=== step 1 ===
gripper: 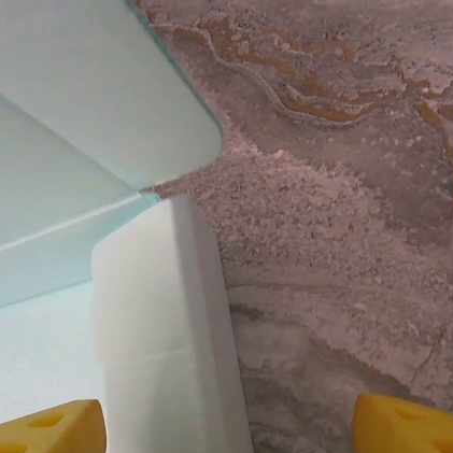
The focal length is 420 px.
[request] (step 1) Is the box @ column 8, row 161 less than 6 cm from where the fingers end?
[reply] No.
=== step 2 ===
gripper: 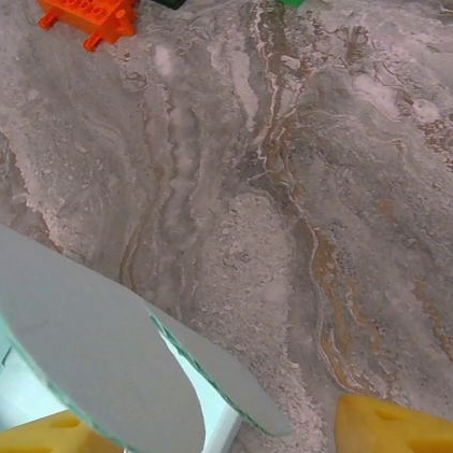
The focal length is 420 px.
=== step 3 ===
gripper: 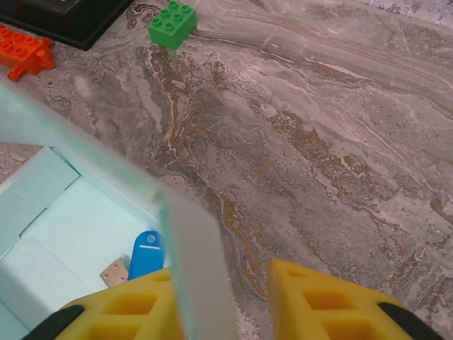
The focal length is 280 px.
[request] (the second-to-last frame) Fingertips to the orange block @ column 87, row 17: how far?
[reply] The orange block @ column 87, row 17 is 34.1 cm away.
